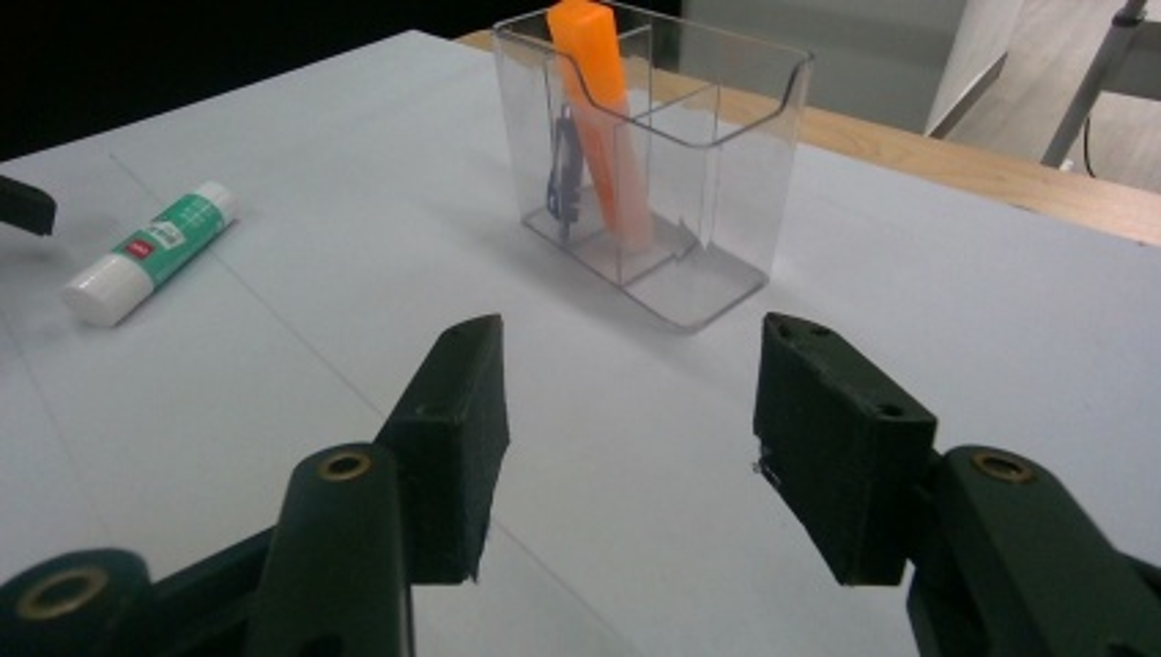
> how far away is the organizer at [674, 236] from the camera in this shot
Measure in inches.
9 inches
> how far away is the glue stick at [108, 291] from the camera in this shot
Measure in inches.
11 inches
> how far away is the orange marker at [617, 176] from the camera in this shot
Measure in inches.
9 inches
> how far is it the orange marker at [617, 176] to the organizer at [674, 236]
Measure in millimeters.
34 millimeters
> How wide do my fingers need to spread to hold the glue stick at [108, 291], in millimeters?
25 millimeters
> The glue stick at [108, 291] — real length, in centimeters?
10 centimeters
